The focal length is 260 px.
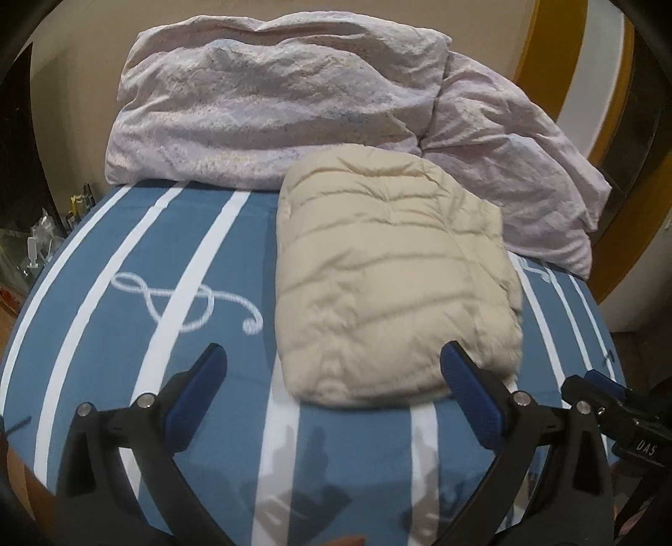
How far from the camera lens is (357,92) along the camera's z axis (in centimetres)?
32.7

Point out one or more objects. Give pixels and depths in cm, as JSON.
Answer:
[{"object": "crumpled pale lilac duvet", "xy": [269, 97], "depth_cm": 33.2}, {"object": "cream puffer jacket", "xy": [391, 286], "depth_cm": 22.1}, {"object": "bed", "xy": [198, 235], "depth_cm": 31.7}]

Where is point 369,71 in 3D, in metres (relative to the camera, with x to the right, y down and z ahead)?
(0.055, -0.321, 0.313)

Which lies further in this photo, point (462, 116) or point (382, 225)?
point (462, 116)

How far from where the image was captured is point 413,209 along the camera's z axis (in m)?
0.28

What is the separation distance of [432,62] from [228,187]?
42.5 centimetres

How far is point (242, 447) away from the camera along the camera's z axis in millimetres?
170

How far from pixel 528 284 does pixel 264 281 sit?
18.26 inches

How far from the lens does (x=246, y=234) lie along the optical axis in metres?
0.34

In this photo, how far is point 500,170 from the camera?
36.8cm

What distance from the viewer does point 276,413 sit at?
197 mm

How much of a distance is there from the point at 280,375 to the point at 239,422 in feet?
0.20

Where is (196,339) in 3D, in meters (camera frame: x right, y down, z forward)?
(-0.136, 0.064, 0.225)

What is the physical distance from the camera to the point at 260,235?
1.111 feet

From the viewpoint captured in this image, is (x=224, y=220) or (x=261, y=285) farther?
(x=224, y=220)

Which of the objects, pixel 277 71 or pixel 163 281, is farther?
pixel 277 71

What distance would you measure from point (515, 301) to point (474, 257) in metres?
0.07

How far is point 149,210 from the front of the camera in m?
0.33
